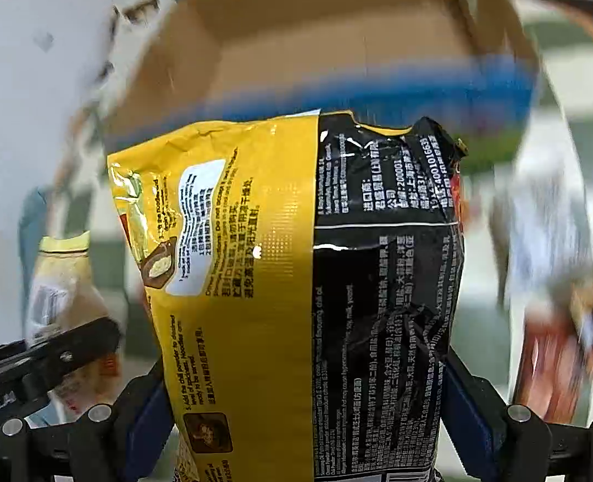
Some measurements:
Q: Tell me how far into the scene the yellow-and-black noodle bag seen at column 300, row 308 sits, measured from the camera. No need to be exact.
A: 3 inches.
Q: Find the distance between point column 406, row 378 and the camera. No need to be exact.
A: 3 inches.
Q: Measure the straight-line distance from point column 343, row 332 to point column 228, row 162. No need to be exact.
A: 2 inches.
